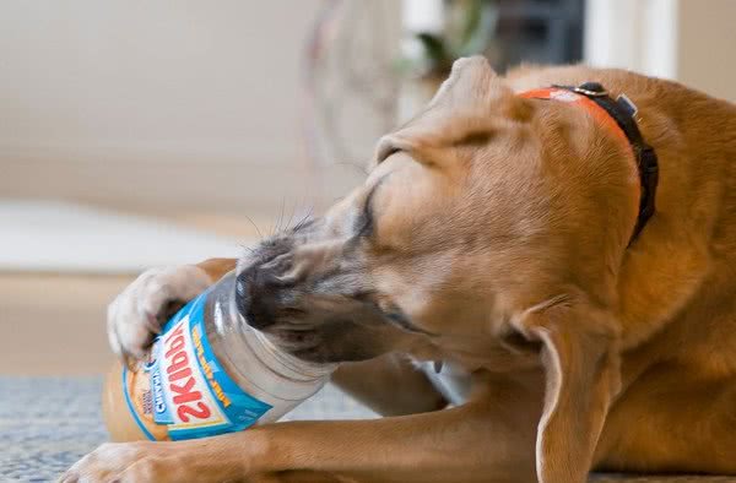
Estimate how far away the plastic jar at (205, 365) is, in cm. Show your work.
Edge pixels: (104, 419), (336, 367)
True size: about 13.4 cm
Size in pixels = sqrt((336 - 104)^2 + (419 - 367)^2) = 238 px
Focal length: about 3160 px
Distance = focal length * true size / size in pixels = 3160 * 13.4 / 238 = 177.9 cm
